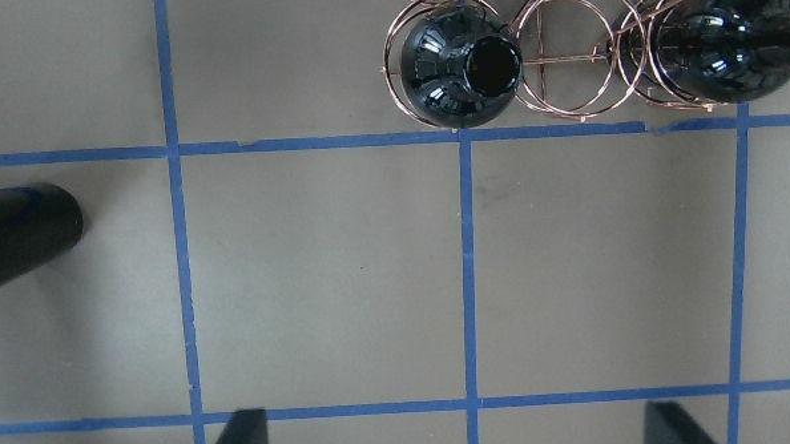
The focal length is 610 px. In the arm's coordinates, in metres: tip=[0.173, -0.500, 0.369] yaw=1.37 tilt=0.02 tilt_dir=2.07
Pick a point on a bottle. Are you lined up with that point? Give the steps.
Bottle: at (460, 59)
Spot straight below the gripper: (415, 224)
Error right in the picture ≈ 0.014 m
Error up in the picture ≈ 0.107 m
Picture right, in the arm's axes = (cos(yaw), sin(yaw)) = (cos(1.37), sin(1.37)) = (0.199, 0.980)
Picture up, in the arm's axes = (-sin(yaw), cos(yaw)) = (-0.980, 0.199)
Move = error right × picture right + error up × picture up = 0.014 × (0.199, 0.980) + 0.107 × (-0.980, 0.199) = (-0.102, 0.035) m
Goal = tip + move = (0.173, -0.500) + (-0.102, 0.035) = (0.071, -0.465) m
Distance to move = √((-0.102)² + 0.035²) = 0.108 m
Lined up (within 0.02 m)? 0.108 ≥ 0.02, so no
